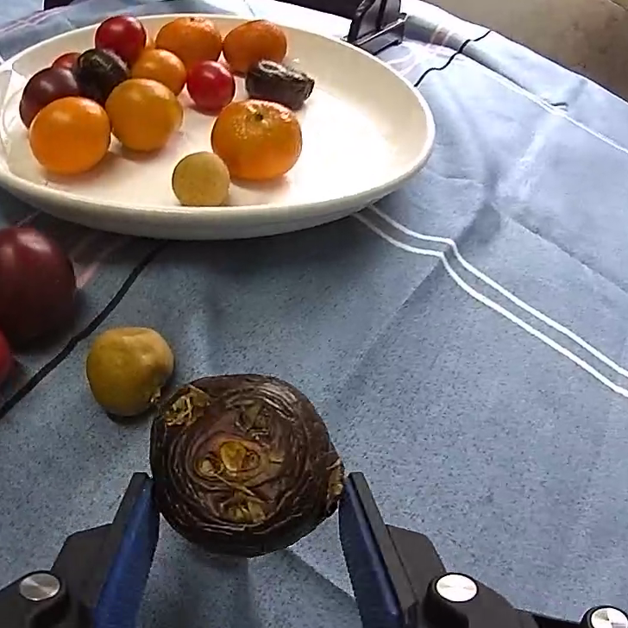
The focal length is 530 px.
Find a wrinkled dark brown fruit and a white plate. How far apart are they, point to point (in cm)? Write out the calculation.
Wrinkled dark brown fruit: at (244, 460), depth ≈ 11.2 cm
White plate: at (368, 129), depth ≈ 28.3 cm
Difference across the image ≈ 16.7 cm
Depth difference = 28.3 - 11.2 = 17.1 cm
Total distance = √(difference across the image² + depth difference²) = √(16.7² + 17.1²) = 23.9 cm
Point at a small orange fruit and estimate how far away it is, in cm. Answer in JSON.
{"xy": [258, 141], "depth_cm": 22.5}
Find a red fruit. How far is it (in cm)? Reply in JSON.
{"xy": [19, 273], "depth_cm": 16.5}
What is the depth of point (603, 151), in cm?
35.3
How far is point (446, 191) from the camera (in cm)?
27.0
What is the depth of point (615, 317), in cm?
22.5
